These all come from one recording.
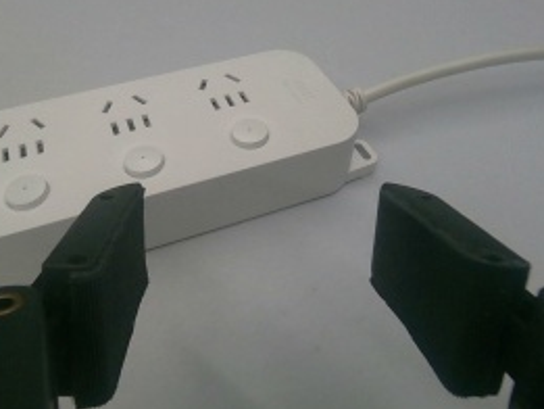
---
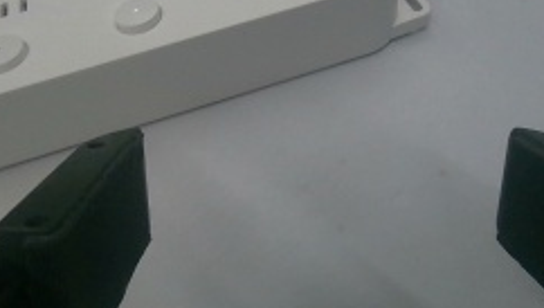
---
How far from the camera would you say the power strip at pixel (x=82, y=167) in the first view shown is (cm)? Depth: 15.8 centimetres.
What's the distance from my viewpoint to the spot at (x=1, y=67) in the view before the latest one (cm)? Somewhere near 24.1 centimetres.
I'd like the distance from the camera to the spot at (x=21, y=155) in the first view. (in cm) Looks like 16.3 centimetres.
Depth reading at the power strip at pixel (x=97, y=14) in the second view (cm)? Estimated at 15.3 centimetres.
